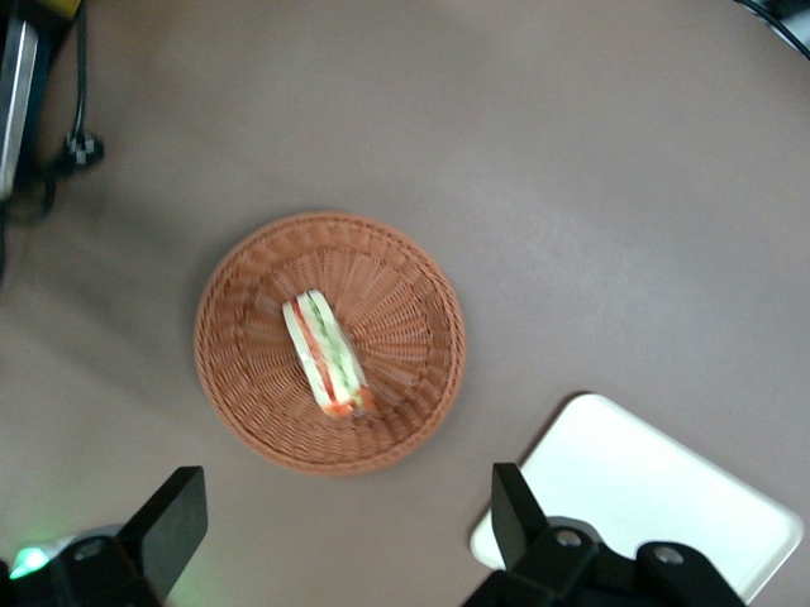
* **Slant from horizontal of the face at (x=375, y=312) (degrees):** 2
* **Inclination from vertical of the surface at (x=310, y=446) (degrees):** 39
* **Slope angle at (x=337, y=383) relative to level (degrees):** 40
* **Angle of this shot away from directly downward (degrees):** 9
